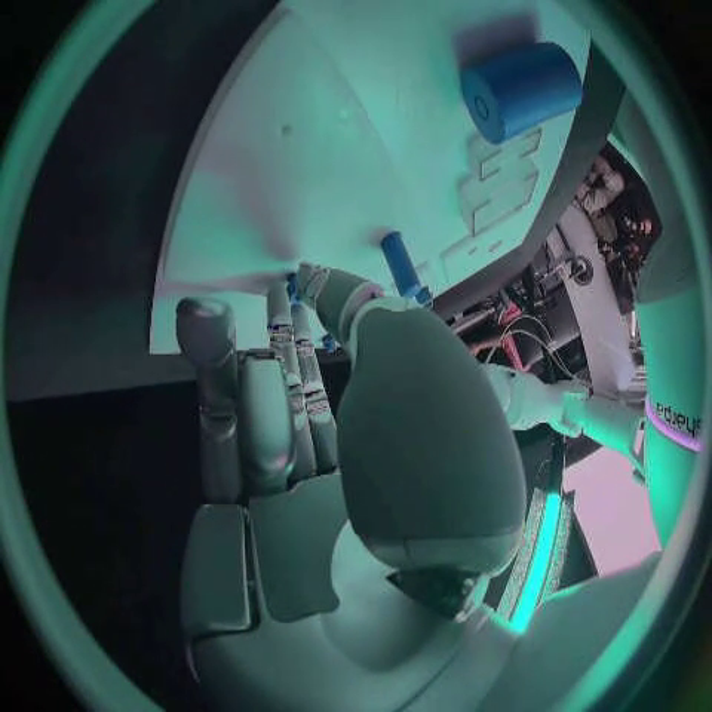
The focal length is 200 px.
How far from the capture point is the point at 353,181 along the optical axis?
0.310ft

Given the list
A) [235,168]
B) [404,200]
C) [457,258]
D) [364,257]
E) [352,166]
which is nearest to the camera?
[235,168]

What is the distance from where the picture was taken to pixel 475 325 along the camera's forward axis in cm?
154.2

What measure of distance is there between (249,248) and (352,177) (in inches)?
2.63

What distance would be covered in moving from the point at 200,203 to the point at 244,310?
90mm

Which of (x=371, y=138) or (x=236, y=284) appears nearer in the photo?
(x=371, y=138)

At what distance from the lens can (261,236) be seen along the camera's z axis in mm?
100

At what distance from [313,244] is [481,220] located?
0.450 feet

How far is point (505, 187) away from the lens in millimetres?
105

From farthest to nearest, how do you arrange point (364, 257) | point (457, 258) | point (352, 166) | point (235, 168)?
point (457, 258), point (364, 257), point (352, 166), point (235, 168)

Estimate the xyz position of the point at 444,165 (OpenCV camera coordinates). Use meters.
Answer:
(0.061, -0.098, 0.098)

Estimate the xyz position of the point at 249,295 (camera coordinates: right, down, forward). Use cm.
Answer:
(-7.6, -3.6, 13.8)

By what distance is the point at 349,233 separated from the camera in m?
0.130

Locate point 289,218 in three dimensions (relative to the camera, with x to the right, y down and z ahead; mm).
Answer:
(-34, -61, 99)

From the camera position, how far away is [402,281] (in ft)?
0.414

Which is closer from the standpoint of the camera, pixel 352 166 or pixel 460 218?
pixel 352 166

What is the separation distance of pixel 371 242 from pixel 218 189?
11.2 cm

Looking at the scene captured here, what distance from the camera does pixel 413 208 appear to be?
0.419ft

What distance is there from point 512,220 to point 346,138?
231 mm

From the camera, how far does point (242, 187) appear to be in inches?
2.81

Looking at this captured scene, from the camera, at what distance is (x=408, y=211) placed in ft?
0.425

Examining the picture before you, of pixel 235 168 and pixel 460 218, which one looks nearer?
pixel 235 168

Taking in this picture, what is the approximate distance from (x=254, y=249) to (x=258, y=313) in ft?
0.218
